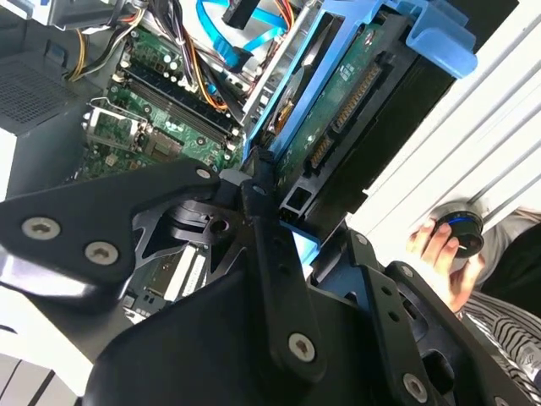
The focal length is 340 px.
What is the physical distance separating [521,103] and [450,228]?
169 mm

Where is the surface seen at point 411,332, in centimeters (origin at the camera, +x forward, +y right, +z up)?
(8.3, 3.5, -3.3)

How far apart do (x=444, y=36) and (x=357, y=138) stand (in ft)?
0.115

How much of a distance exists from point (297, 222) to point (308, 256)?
14 millimetres

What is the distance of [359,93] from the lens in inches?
3.98

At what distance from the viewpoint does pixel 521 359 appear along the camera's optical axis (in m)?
0.639

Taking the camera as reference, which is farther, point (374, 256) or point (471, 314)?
point (471, 314)

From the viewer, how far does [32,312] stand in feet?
0.203

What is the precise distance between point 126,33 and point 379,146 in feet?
1.162

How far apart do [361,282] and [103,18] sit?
12.37 inches

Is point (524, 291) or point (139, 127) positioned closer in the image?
point (139, 127)

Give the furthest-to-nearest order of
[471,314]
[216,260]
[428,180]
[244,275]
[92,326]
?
[471,314] → [428,180] → [216,260] → [244,275] → [92,326]

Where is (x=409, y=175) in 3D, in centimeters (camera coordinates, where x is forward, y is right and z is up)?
(44.9, 18.9, 3.5)

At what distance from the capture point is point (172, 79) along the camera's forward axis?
14.81 inches

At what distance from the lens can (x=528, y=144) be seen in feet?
1.346

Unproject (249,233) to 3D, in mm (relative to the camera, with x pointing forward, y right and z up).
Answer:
(92, -5, -9)

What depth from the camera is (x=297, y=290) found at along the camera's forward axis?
0.253ft

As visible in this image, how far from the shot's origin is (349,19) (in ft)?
0.390

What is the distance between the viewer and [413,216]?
19.02 inches

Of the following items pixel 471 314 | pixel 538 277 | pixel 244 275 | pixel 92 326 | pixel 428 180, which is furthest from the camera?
pixel 471 314

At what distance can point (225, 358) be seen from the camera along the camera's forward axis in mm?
63

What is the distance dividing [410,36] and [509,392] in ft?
0.306

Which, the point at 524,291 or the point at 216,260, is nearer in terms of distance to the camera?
the point at 216,260
